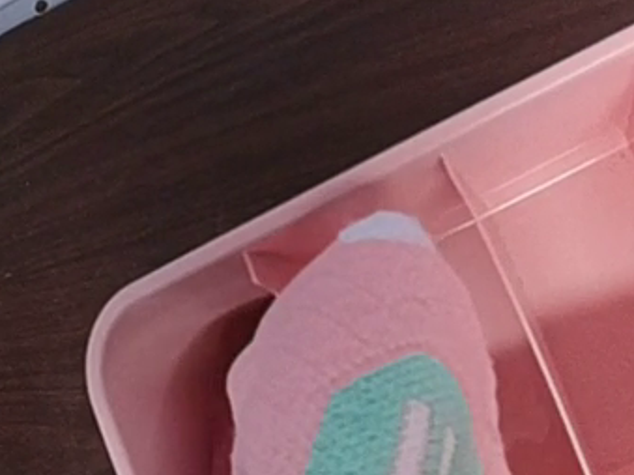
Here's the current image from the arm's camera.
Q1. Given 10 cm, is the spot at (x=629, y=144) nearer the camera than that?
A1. no

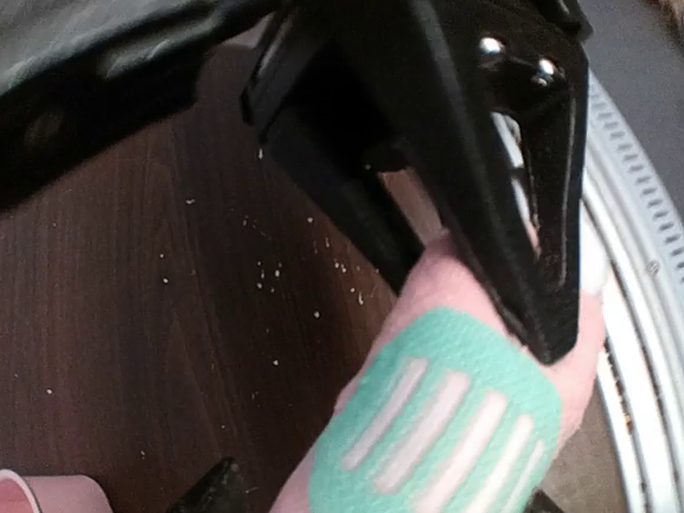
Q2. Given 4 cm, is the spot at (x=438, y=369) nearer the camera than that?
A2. no

